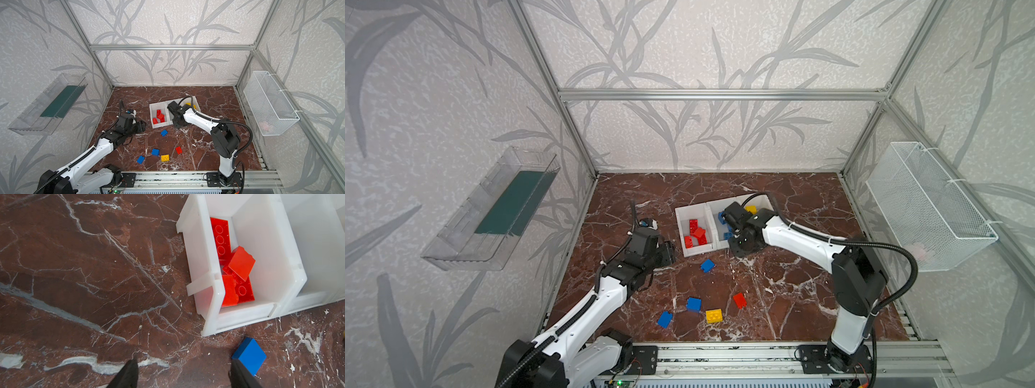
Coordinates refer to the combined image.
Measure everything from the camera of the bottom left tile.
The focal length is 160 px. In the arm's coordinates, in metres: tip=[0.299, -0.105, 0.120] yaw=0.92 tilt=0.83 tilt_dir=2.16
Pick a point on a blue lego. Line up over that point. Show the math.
Blue lego: pixel (249, 355)
Where the gripper would land: (151, 350)
Error right in the picture ≈ 0.131 m
Error up in the picture ≈ -0.009 m
Picture right, in the arm's axes = (cos(yaw), sin(yaw)) = (cos(0.92), sin(0.92)) = (0.606, 0.796)
Picture up, in the arm's axes = (-sin(yaw), cos(yaw)) = (-0.796, 0.606)
Move = error right × picture right + error up × picture up = 0.131 × (0.606, 0.796) + (-0.009) × (-0.796, 0.606) = (0.087, 0.099) m
Target = tip + move = (0.299, -0.105) + (0.087, 0.099) = (0.386, -0.006) m
Length of the move = √(0.087² + 0.099²) = 0.132 m
Lined up to begin with (within 0.02 m)? 0.132 ≥ 0.02, so no
